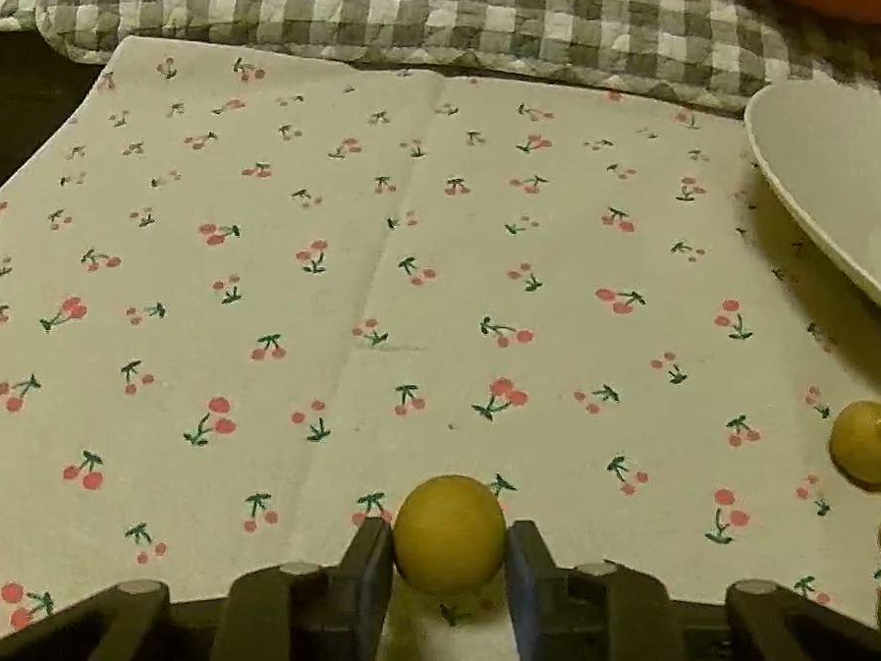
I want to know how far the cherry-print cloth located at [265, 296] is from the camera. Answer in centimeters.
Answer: About 24 centimeters
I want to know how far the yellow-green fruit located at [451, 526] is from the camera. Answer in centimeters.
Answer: About 14 centimeters
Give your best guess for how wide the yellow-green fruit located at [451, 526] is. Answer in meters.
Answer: About 0.02 meters
